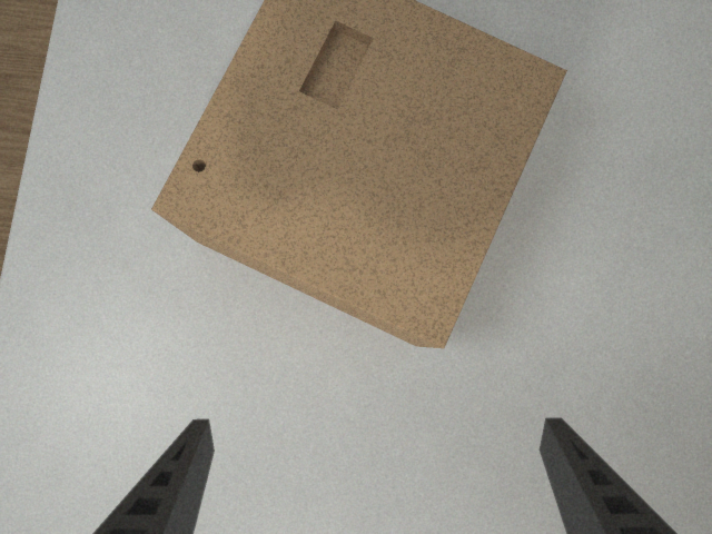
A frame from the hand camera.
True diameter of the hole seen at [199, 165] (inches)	0.2 in
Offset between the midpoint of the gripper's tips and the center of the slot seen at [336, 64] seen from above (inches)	4.6 in
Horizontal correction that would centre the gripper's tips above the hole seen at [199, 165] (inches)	3.8 in
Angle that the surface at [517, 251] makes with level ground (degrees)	0 deg
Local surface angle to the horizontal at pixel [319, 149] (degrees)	0 deg
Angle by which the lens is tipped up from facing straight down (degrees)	8 deg
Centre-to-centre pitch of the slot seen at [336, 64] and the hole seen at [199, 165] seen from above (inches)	2.4 in
